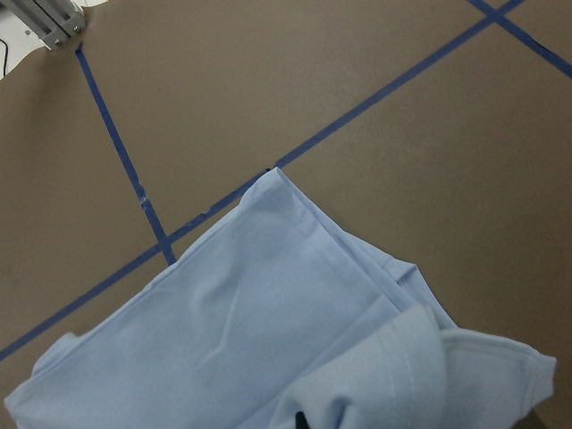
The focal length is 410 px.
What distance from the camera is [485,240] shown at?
0.310m

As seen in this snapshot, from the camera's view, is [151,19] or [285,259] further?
[151,19]

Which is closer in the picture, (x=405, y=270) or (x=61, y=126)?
(x=405, y=270)

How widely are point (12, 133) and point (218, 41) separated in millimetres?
285

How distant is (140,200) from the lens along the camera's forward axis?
41.6 centimetres

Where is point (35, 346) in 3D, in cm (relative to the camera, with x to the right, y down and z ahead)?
(-23.0, 12.2, 37.7)

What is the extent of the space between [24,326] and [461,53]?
1.587 ft

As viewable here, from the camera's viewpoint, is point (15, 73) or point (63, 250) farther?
point (15, 73)

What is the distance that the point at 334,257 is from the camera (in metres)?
0.334

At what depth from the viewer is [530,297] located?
287 mm

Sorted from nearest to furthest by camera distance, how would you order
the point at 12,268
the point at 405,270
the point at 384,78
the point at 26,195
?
1. the point at 405,270
2. the point at 384,78
3. the point at 12,268
4. the point at 26,195

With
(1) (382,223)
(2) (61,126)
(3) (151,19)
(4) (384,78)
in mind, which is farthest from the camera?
(3) (151,19)

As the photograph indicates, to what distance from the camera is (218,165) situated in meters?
0.407

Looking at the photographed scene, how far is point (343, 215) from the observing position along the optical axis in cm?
34.9

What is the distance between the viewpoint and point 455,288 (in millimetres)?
303

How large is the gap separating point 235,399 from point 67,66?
47.1cm

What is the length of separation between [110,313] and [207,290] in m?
0.095

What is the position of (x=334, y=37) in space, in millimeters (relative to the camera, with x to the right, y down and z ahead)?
(50, -184, 433)

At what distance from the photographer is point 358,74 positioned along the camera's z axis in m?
0.405

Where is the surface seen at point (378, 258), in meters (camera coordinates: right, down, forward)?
(0.072, 0.036, 0.324)

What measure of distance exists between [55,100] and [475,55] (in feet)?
1.586

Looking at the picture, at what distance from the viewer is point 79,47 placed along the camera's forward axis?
21.30 inches

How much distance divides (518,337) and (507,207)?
96mm
